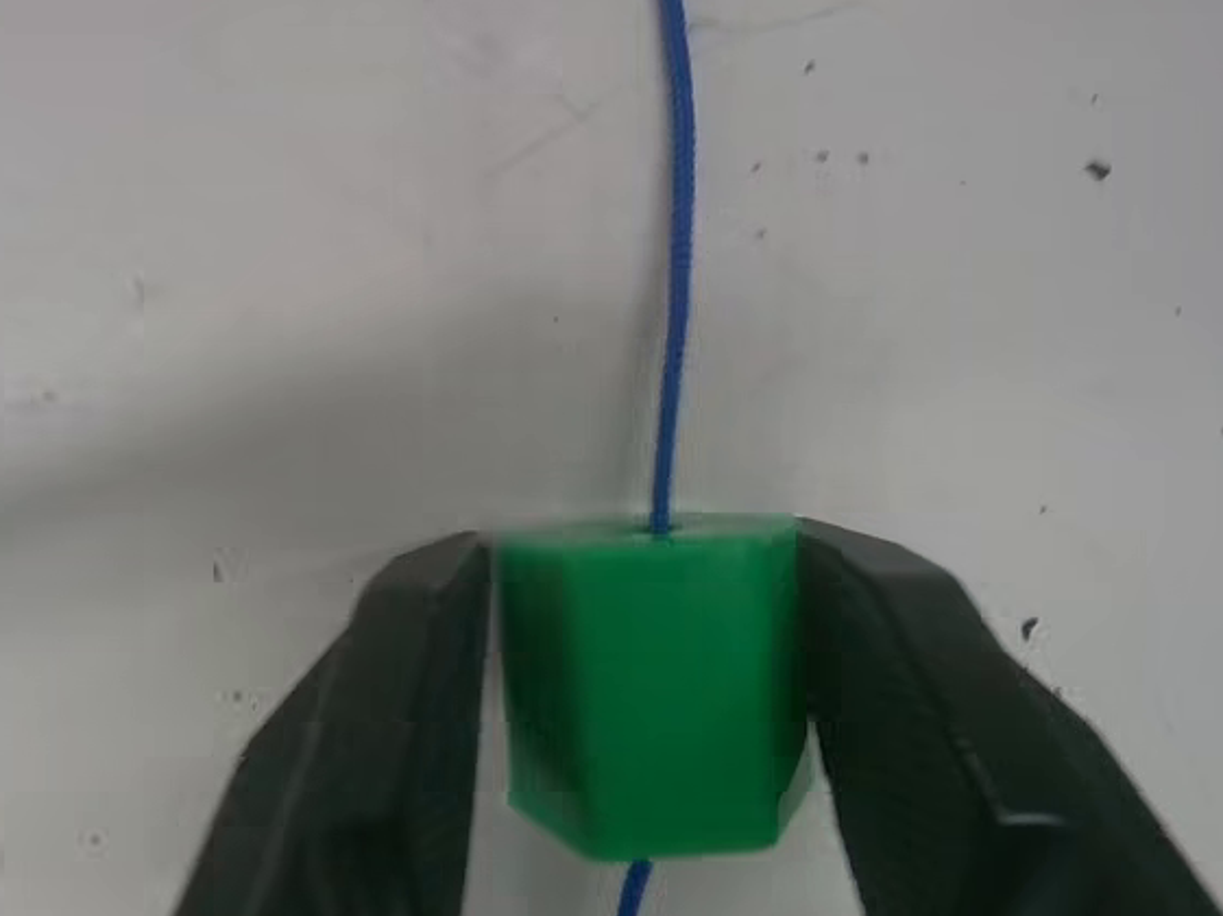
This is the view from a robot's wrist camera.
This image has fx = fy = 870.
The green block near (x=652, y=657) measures 3.1 centimeters across.
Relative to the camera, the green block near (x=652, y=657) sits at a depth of 8.1 centimeters.
